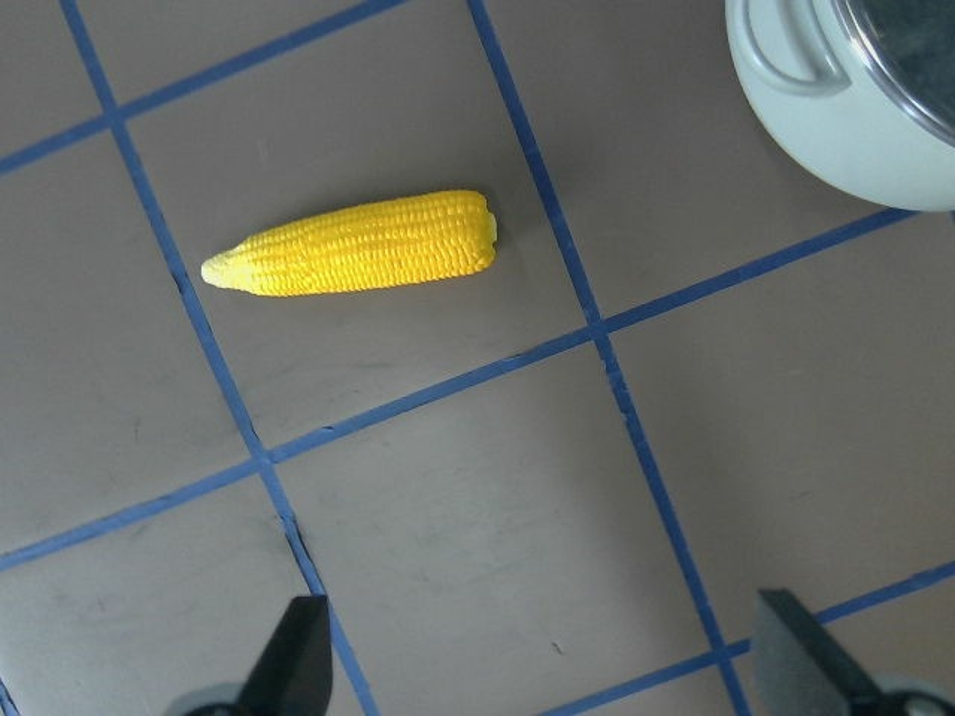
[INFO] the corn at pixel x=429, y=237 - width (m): 0.047
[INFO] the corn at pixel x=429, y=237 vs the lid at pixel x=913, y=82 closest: lid
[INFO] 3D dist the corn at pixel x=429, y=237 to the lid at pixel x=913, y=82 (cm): 24.5
